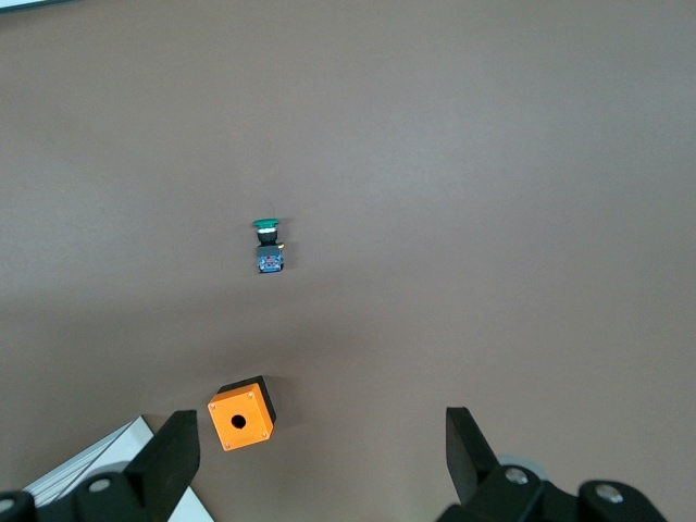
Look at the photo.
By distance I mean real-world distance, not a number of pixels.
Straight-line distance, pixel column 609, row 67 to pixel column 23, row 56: 85.5 cm.
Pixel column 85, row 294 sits 65.8 cm from the camera.
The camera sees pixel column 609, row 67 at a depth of 60.5 cm.
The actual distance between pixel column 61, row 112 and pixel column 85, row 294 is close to 27.7 cm.
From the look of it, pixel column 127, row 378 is 67.5 cm from the camera.
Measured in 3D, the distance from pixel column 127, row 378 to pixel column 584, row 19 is 88.1 cm.
